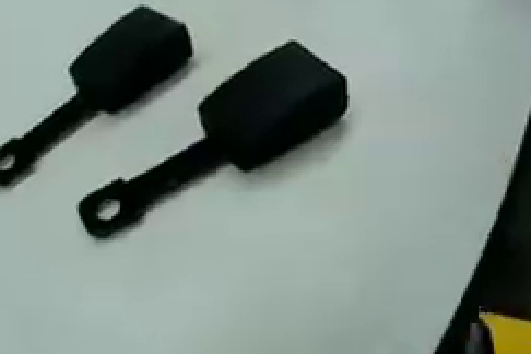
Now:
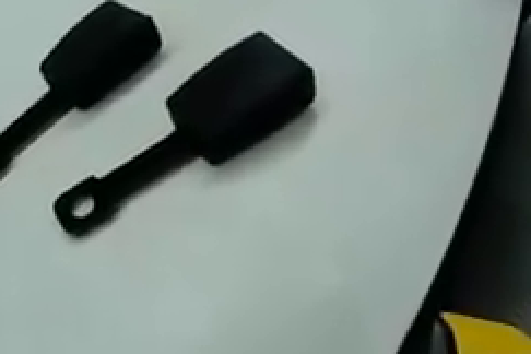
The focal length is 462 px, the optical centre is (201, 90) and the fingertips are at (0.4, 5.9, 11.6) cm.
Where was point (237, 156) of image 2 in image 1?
[268, 163]
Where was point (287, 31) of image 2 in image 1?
[319, 42]
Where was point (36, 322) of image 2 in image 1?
[50, 319]
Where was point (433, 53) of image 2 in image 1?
[461, 69]
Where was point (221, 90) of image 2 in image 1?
[253, 97]
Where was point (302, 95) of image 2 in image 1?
[336, 104]
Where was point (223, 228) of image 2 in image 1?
[252, 234]
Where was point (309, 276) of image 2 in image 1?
[334, 285]
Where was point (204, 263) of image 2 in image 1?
[229, 269]
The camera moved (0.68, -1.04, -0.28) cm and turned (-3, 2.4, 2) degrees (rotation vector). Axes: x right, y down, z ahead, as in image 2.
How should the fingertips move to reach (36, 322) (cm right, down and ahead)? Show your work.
In image 1: (50, 319)
Lens distortion: too large to triangulate
Depth by eye ≈ 18.9 cm
Right of the camera ≈ -7.8 cm
Down from the camera ≈ 11.0 cm
Offset = (right, down, depth) - fingertips = (-7.8, 11.0, 18.9) - (0.4, 5.9, 11.6) = (-8.2, 5.1, 7.3) cm
If I closed now, would that point be between the fingertips? no
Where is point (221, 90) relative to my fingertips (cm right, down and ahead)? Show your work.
In image 1: (253, 97)
Lens distortion: small
Without the rotation = (253, 97) rotated by (3, -2.4, -2) degrees = (233, 71)
Shift in y = 71 - 90 = -19 px
Pixels from centre = 71 - 90 = -19 px
Depth = (focal length · move down - pixels from centre · move ahead) / shift = (462 · (-1.04) - (-19) · (-0.28)) / (-19) = (-480.48 - 5.32) / (-19) = -485.8 / (-19) = 25.6 cm
Right of the camera = (x - centre x) · depth / focal length = (221 - 201) · 25.6 / 462 = 1.1 cm
Down from the camera = (y - centre y) · depth / focal length = (90 - 90) · 25.6 / 462 = 0.0 cm
Offset = (right, down, depth) - fingertips = (1.1, 0.0, 25.6) - (0.4, 5.9, 11.6) = (0.7, -5.9, 14.0) cm
If I closed now, would that point be between the fingertips? no
